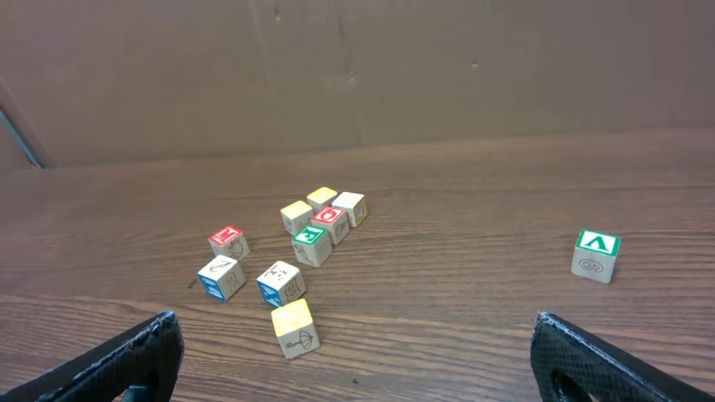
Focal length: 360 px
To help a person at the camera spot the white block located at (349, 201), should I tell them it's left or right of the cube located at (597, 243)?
Left
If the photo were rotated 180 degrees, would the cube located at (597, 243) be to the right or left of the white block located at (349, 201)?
Left
